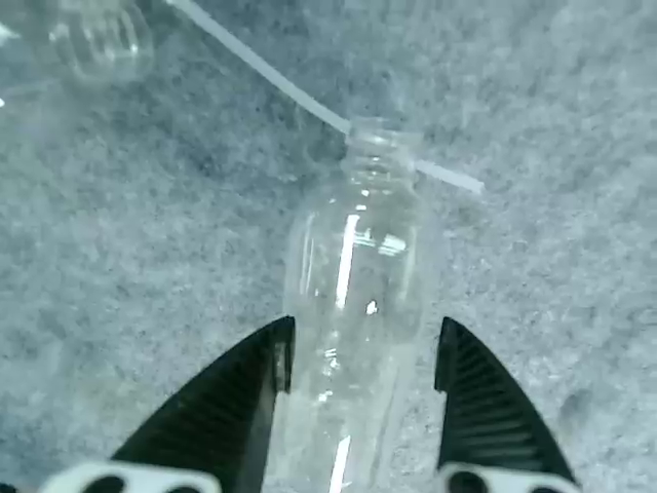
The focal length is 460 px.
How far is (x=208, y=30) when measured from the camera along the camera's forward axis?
0.408 feet

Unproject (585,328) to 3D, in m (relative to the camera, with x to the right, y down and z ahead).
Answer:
(0.084, 0.028, 0.159)

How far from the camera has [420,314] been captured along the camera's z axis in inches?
6.02

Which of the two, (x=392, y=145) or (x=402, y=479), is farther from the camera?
(x=402, y=479)

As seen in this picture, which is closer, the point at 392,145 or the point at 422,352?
the point at 392,145

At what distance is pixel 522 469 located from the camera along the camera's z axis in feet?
0.256

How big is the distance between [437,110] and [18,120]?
0.403 feet

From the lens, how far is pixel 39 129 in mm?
138

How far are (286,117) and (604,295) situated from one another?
117 mm

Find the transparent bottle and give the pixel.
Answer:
(355, 258)

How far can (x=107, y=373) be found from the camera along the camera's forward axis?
0.581 feet

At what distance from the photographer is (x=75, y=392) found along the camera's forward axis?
0.182m

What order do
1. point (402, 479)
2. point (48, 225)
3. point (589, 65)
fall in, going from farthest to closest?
1. point (402, 479)
2. point (48, 225)
3. point (589, 65)

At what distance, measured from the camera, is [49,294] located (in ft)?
0.534

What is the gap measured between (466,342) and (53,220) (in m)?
0.133

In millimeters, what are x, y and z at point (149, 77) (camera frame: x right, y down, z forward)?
(-54, -48, 130)

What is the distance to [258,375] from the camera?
10.2 centimetres

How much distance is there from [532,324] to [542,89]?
0.077 metres
